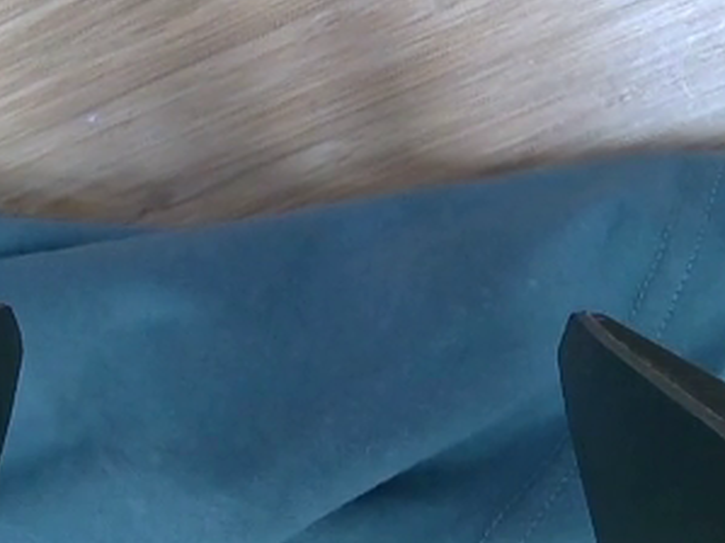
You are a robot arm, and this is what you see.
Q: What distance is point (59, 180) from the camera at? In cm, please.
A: 22.2 cm
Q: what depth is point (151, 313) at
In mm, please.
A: 189 mm
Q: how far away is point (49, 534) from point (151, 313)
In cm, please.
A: 4.8 cm
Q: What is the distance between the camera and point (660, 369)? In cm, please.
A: 11.9 cm
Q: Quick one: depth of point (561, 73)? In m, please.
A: 0.210 m
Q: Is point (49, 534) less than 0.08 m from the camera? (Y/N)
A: N
